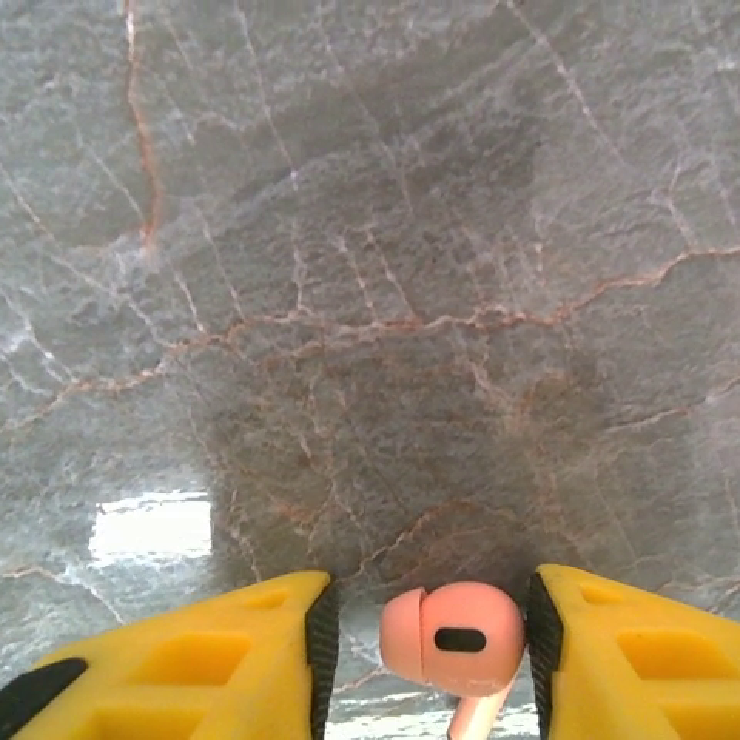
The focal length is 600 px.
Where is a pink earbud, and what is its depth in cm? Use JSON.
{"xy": [454, 639], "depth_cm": 8.6}
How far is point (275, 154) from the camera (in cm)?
7.4
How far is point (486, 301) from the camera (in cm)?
8.0
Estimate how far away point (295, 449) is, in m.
0.09
